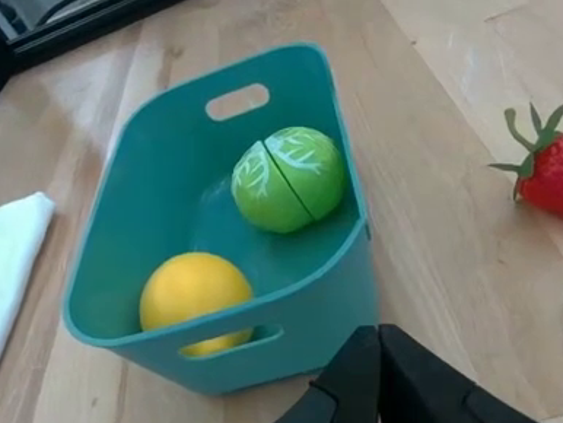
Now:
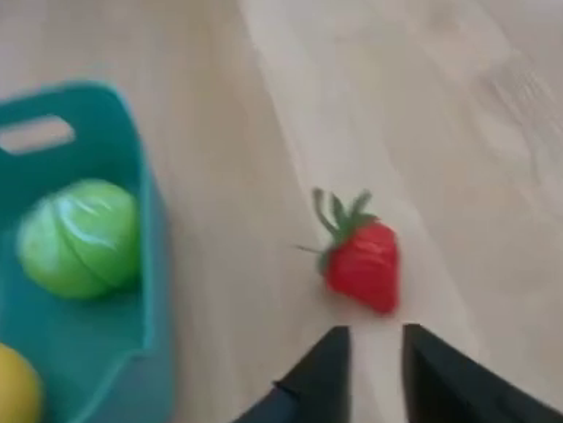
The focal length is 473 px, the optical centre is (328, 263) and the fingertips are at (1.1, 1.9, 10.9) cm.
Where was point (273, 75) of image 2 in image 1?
[430, 51]
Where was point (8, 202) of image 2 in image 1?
[211, 161]
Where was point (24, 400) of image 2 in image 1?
[241, 291]
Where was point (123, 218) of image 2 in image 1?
[326, 148]
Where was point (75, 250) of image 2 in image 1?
[284, 176]
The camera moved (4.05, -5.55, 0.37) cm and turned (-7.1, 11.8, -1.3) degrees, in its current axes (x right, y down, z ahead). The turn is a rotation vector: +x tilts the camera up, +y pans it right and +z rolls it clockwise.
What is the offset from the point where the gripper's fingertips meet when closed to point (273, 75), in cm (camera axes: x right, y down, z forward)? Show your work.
Match in image 1: (430, 51)
Lens distortion: small
With the camera's turn undone = (430, 51) rotated by (7.1, -11.8, 1.3) degrees = (340, -16)
Parallax in y = -16 - 75 = -91 px
Pixels from centre = -16 - 263 = -279 px
Depth = (focal length * move down - pixels from centre * move ahead) / parallax = (473 * (-5.55) - (-279) * 0.37) / (-91) = (-2625.15 - (-103.23)) / (-91) = -2521.92 / (-91) = 27.7 cm
Right of the camera ≈ -3.2 cm
Down from the camera ≈ -11.2 cm
From the fingertips = (right, down, depth) - fingertips = (-3.2, -11.2, 27.7) - (1.1, 1.9, 10.9) = (-4.3, -13.1, 16.8) cm
If I closed now, would that point be between the fingertips? no
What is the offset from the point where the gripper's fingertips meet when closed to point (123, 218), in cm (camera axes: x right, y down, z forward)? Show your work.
Match in image 1: (326, 148)
Lens distortion: small
With the camera's turn undone = (326, 148) rotated by (7.1, -11.8, 1.3) degrees = (228, 79)
Parallax in y = 79 - 218 = -139 px
Pixels from centre = 79 - 263 = -184 px
Depth = (focal length * move down - pixels from centre * move ahead) / parallax = (473 * (-5.55) - (-184) * 0.37) / (-139) = (-2625.15 - (-68.08)) / (-139) = -2557.07 / (-139) = 18.4 cm
Right of the camera = (x - centre x) * depth / focal length = (123 - 328) * 18.4 / 473 = -8.0 cm
Down from the camera = (y - centre y) * depth / focal length = (218 - 263) * 18.4 / 473 = -1.8 cm
From the fingertips = (right, down, depth) - fingertips = (-8.0, -1.8, 18.4) - (1.1, 1.9, 10.9) = (-9.1, -3.7, 7.5) cm
If I closed now, would that point be between the fingertips? no
